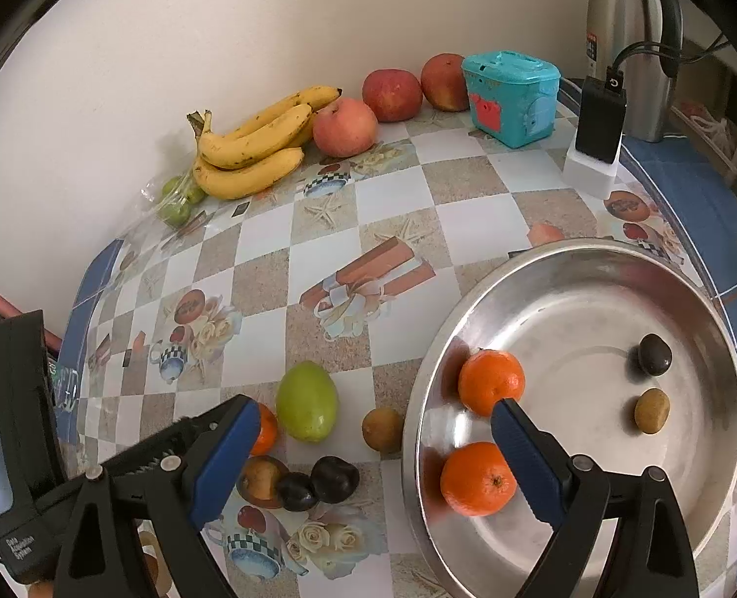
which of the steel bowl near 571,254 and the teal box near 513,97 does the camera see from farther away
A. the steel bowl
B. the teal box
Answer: B
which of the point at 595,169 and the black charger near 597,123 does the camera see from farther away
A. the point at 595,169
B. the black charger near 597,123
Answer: A
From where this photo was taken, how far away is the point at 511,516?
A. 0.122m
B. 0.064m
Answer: A
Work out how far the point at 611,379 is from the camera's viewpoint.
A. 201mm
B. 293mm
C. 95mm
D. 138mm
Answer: D
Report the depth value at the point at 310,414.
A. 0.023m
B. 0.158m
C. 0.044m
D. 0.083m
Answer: B
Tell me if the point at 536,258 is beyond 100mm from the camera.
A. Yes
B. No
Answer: A
